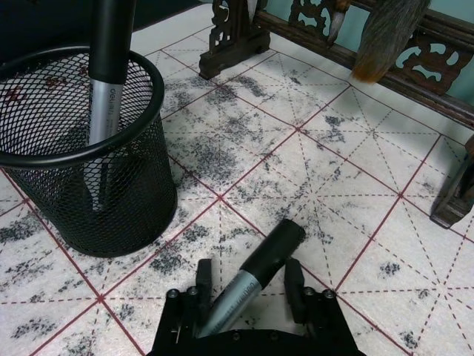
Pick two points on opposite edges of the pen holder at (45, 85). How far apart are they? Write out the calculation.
True size ≈ 12.7 cm
Opposite edges: (73, 47), (96, 256)
Size in pixels = sqrt((96 - 73)^2 + (256 - 47)^2) = 210 px
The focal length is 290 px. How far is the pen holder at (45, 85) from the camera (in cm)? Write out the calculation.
Distance from the camera = focal length * true size / size in pixels = 290 * 12.7 / 210 = 17.5 cm
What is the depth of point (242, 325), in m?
0.168
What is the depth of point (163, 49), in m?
0.344
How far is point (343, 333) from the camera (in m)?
0.117
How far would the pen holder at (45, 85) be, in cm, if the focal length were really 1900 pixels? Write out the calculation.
Distance from the camera = focal length * true size / size in pixels = 1900 * 12.7 / 210 = 114.9 cm
